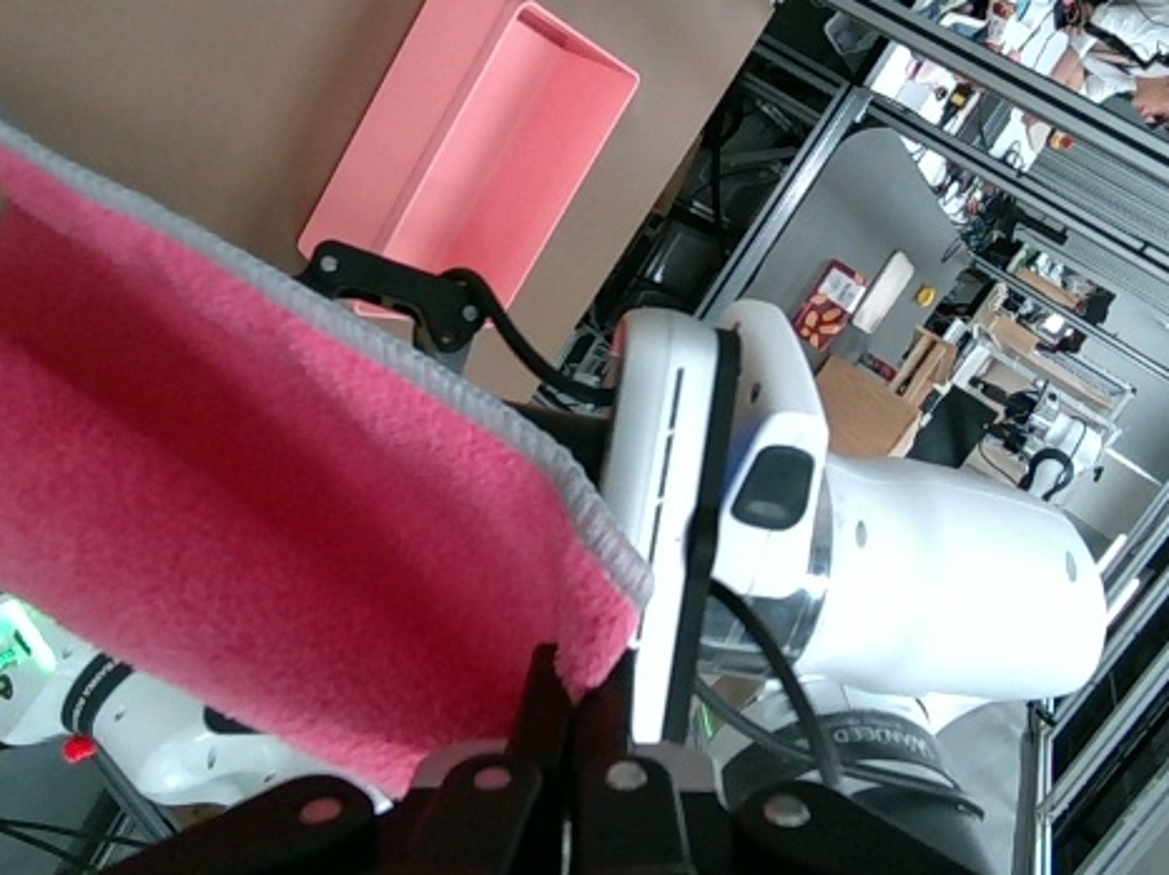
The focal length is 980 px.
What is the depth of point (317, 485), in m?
0.183
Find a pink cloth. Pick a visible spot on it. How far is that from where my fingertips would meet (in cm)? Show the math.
Where the fingertips would meet: pixel (581, 701), depth ≈ 16.4 cm
Pink cloth: pixel (169, 447), depth ≈ 18.4 cm
Forward = object depth − fingertip depth = 18.4 − 16.4 = 2.0 cm
Right of the fingertips ≈ -8.0 cm
Down from the fingertips ≈ -4.1 cm
Distance = √(forward² + right² + down²) = √(2.0² + (-8.0)² + (-4.1)²) = 9.2 cm
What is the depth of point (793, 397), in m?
0.282
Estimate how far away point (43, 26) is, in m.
0.628
